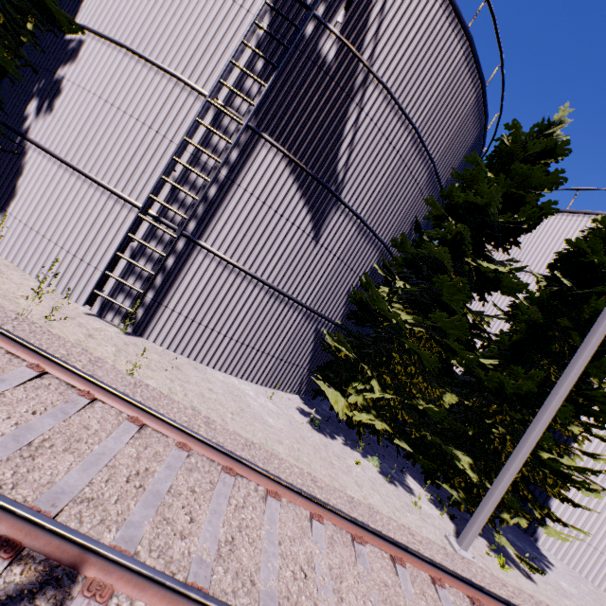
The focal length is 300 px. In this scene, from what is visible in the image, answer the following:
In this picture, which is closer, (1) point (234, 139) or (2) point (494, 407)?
(1) point (234, 139)

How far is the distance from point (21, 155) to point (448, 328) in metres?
11.9

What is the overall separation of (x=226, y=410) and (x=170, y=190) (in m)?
5.35

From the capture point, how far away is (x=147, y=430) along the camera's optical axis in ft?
14.6

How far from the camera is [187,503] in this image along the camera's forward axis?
3668mm

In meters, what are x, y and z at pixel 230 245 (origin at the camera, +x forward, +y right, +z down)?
(7.79, -1.86, -1.47)

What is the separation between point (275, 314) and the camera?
8742mm

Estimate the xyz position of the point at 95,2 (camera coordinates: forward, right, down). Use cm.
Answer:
(761, -522, -755)

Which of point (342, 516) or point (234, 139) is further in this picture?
point (234, 139)

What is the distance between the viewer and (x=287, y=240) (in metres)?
8.26

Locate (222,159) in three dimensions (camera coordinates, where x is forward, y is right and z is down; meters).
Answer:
(7.15, -1.91, -3.39)

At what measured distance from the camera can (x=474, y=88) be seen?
387 inches

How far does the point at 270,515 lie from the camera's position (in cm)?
423

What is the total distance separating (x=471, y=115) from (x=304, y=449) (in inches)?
464

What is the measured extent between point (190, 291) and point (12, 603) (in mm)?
6174

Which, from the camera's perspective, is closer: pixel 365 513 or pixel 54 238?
pixel 365 513

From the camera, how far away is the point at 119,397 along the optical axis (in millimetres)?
4453

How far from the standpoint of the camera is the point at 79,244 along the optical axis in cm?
727

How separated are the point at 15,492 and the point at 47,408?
1294 millimetres

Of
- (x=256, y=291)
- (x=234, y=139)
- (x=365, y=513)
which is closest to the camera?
(x=365, y=513)

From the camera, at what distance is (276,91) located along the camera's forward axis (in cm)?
745

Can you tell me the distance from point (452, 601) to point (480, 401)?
577 cm

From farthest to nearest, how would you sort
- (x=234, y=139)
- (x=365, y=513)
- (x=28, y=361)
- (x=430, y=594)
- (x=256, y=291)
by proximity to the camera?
(x=256, y=291), (x=234, y=139), (x=365, y=513), (x=430, y=594), (x=28, y=361)
